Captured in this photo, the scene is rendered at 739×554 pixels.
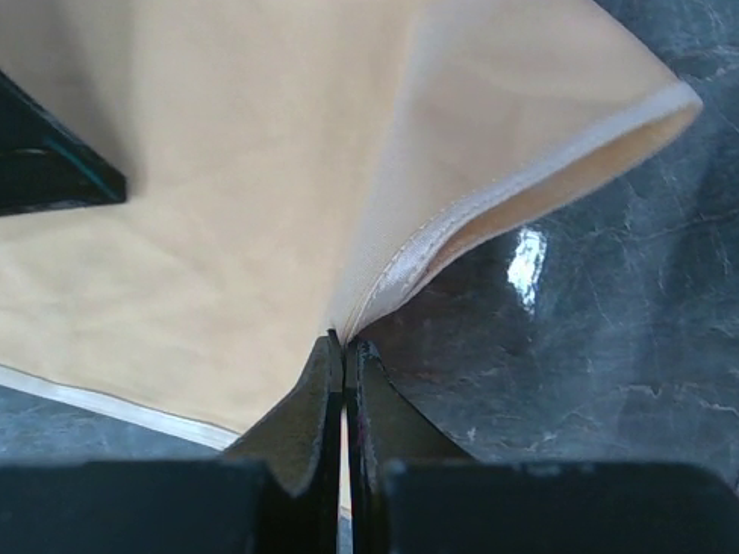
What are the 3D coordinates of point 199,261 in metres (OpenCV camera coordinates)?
(-0.079, -0.007, 0.272)

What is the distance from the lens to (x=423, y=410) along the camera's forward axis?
268 millimetres

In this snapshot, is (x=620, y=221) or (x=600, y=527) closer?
(x=600, y=527)

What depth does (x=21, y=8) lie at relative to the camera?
262mm

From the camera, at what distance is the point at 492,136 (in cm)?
20.8

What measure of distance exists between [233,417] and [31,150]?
0.148 meters

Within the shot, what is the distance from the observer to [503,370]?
258 mm

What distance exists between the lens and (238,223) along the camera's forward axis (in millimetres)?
265

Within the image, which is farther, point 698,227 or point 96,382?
point 96,382

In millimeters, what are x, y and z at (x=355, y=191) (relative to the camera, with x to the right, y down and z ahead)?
(-6, -36, 250)

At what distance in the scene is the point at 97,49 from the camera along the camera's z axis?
25.9 centimetres

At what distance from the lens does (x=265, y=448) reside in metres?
0.081

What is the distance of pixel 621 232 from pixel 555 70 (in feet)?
0.237

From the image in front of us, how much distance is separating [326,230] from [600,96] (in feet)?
0.393

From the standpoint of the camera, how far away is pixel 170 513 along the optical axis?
3.2 cm

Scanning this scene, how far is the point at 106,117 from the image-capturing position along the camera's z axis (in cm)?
26.5

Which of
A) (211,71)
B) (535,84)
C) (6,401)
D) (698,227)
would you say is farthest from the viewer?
(6,401)

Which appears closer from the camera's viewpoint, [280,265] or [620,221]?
[620,221]

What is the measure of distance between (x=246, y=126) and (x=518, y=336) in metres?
0.148

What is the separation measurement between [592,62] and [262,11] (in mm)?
133

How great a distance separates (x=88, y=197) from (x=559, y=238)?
0.197 meters

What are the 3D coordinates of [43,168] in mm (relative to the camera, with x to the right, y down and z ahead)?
(-130, -43, 231)

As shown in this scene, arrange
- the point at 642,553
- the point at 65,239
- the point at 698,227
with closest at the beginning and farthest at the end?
the point at 642,553 → the point at 698,227 → the point at 65,239
